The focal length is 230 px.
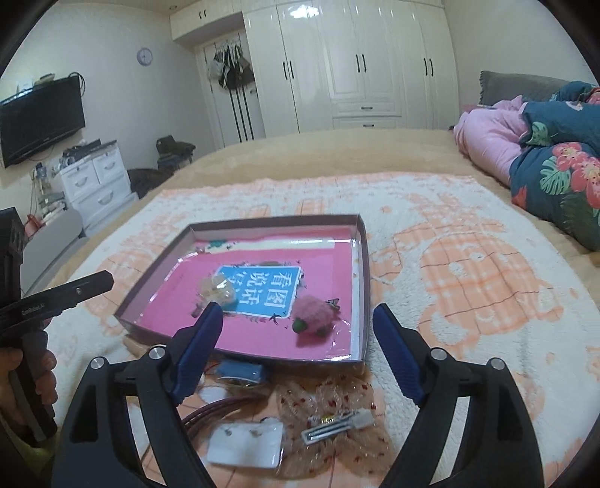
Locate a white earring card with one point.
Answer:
(245, 444)

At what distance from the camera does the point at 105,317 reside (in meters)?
0.26

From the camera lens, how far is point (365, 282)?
0.23 m

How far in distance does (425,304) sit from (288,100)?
262.9 cm

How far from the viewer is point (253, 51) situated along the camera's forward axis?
73.76 inches

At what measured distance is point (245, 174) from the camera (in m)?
0.74

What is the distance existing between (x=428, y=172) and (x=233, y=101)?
10.233ft

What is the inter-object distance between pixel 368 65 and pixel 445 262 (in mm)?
2578

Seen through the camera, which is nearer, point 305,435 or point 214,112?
point 305,435

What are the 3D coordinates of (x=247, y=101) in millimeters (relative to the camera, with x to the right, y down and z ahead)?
(-697, -2016, 2694)

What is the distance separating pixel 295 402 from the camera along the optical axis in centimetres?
14.1

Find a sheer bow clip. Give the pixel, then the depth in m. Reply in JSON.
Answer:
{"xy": [330, 420], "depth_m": 0.119}

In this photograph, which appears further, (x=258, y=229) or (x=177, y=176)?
(x=177, y=176)

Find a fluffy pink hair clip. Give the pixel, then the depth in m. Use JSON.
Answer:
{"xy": [312, 318], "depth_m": 0.202}

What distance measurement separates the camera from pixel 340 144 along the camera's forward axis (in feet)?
3.29

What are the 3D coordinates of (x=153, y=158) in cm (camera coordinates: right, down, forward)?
(-152.3, -93.1, 194.9)

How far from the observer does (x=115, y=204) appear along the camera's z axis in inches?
47.60

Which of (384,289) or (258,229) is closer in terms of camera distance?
(384,289)

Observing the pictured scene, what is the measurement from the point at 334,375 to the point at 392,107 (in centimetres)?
271.7

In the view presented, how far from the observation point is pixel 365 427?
0.11 metres
